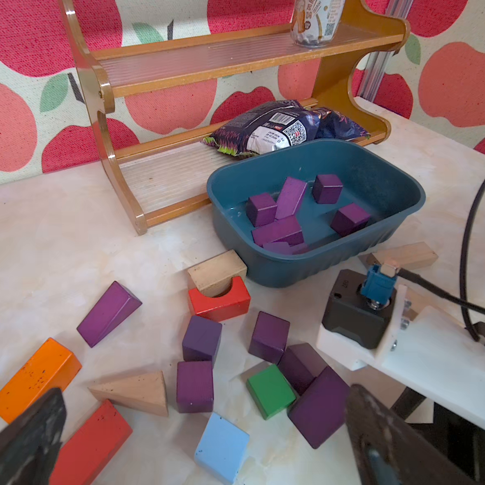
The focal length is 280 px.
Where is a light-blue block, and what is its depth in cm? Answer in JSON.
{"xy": [224, 439], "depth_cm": 19.4}
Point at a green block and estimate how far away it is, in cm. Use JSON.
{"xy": [268, 386], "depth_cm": 23.2}
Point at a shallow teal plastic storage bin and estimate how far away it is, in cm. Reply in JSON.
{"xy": [378, 186], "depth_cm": 37.2}
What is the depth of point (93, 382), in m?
0.249
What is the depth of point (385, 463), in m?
0.077
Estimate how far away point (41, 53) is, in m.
0.409
